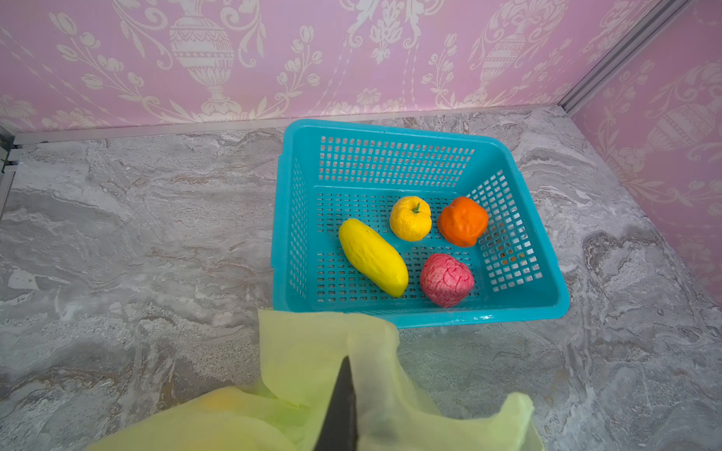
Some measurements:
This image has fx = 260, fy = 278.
Pixel (216, 276) is how far from the camera, in mm? 352 mm
The teal basket at (391, 133) is how far from the camera, in mm? 385 mm
Pixel (79, 216) is how far from the camera, in mm? 349 mm
